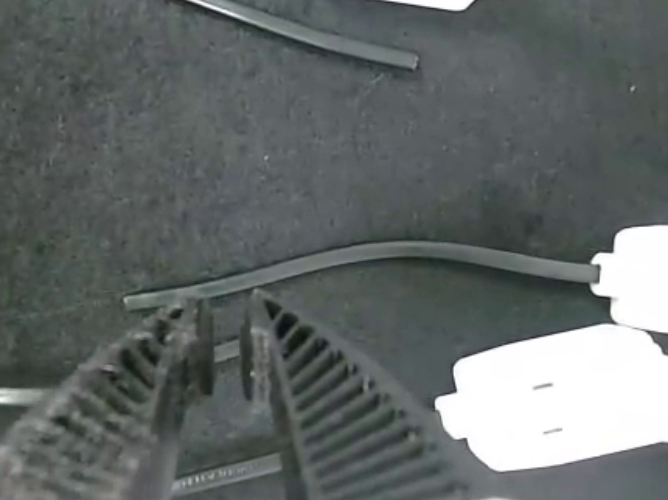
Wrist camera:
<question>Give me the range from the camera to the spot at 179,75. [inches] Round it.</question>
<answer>~8 inches</answer>
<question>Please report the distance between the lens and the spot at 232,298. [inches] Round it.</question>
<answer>~8 inches</answer>
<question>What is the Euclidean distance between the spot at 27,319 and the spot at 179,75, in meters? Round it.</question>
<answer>~0.08 meters</answer>
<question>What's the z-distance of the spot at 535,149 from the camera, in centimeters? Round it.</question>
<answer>~20 centimeters</answer>
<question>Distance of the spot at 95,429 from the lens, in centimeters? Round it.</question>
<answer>~10 centimeters</answer>
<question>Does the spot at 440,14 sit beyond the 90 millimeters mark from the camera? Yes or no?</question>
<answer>yes</answer>
